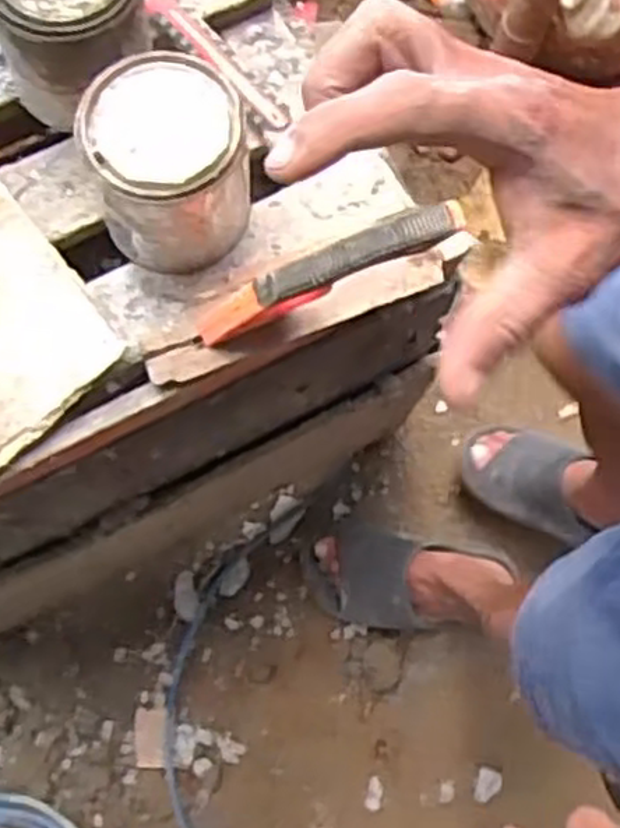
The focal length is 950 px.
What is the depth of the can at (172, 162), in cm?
64.4
